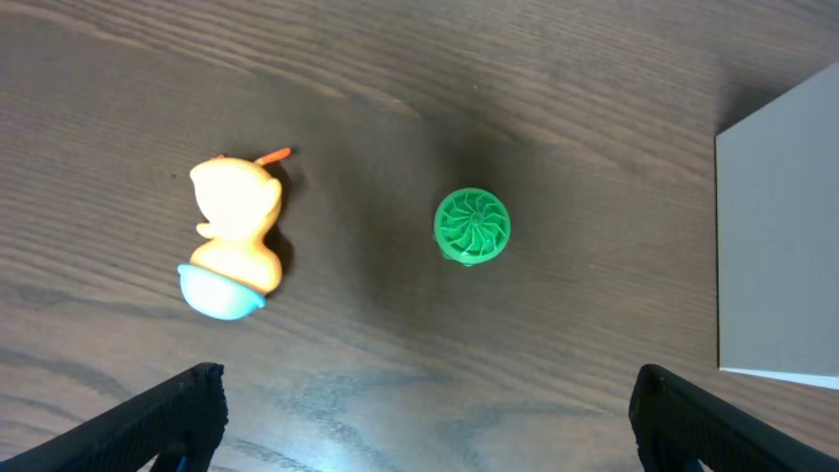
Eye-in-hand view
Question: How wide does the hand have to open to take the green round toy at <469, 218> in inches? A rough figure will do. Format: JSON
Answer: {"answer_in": 2}

